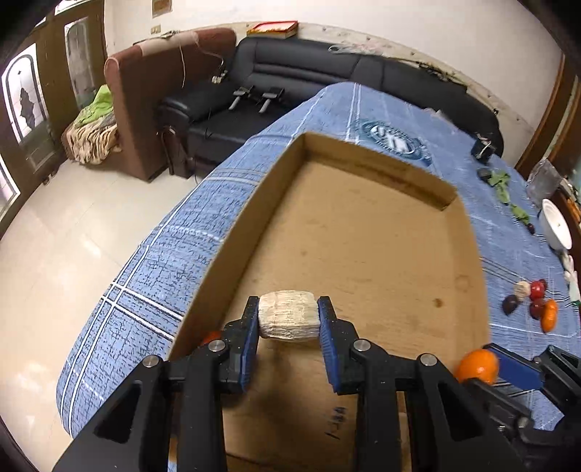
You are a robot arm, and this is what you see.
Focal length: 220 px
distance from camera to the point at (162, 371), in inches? It's about 2.5 inches away.
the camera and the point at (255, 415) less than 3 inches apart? no
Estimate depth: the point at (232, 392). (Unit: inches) I'd say 2.6 inches.
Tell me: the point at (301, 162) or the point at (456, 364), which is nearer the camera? Should be the point at (456, 364).
